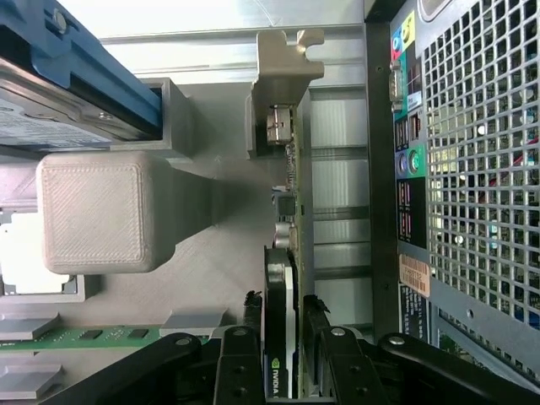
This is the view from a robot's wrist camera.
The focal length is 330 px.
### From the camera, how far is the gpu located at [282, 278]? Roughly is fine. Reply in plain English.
From the viewpoint of this photo, the gpu located at [282, 278] is 14 cm away.

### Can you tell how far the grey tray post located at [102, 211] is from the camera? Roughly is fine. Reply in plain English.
From where the picture was taken, the grey tray post located at [102, 211] is about 7 cm away.

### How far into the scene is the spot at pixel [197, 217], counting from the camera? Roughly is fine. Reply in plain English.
Looking through the camera, the spot at pixel [197, 217] is about 16 cm away.

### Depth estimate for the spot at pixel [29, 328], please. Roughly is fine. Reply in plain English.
The distance from the camera to the spot at pixel [29, 328] is 20 cm.

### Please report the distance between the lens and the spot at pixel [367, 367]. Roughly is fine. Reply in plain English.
Relative to the camera, the spot at pixel [367, 367] sits at a depth of 8 cm.

